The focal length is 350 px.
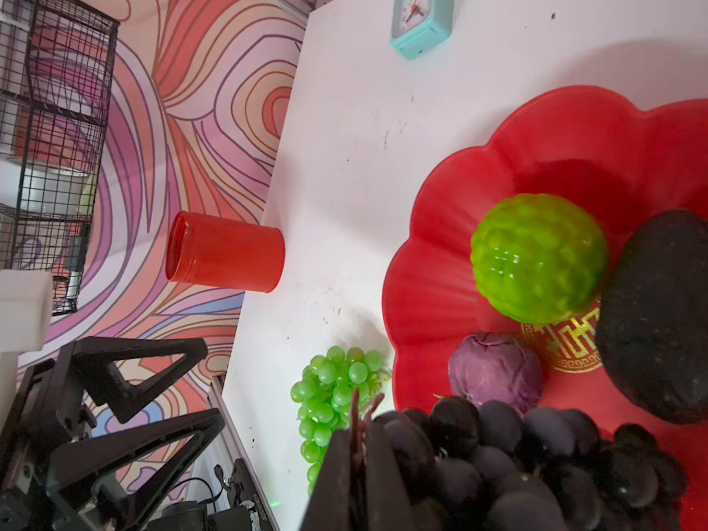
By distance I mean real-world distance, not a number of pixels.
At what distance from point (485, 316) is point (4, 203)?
537 millimetres

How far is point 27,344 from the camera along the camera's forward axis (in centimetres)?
18.1

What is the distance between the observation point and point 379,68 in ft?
1.446

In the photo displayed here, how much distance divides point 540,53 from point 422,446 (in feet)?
0.993

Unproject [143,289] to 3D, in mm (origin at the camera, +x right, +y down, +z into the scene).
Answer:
(-375, 38, 640)

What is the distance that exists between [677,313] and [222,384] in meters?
0.738

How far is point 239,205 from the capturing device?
2.293 ft

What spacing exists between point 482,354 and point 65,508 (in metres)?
0.238

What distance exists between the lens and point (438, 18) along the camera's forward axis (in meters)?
0.342

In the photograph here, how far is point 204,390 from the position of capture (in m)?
0.730

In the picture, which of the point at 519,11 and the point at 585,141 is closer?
the point at 585,141

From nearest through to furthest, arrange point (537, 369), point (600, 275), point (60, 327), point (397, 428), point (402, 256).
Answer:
point (397, 428) → point (600, 275) → point (537, 369) → point (402, 256) → point (60, 327)

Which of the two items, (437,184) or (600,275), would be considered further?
(437,184)

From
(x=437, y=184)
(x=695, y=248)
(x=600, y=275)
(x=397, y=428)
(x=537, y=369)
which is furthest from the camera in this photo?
(x=437, y=184)

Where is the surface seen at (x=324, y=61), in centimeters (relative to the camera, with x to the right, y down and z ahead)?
(-4.8, -31.2, 55.9)

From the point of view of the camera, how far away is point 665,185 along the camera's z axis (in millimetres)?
182

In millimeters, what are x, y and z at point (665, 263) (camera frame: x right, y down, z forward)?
(151, -1, 165)

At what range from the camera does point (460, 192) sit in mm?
281

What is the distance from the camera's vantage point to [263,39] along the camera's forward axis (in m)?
0.640

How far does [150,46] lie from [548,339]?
26.18 inches

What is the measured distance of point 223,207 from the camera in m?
0.682

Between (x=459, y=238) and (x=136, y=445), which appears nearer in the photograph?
(x=136, y=445)

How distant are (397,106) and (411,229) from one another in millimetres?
178
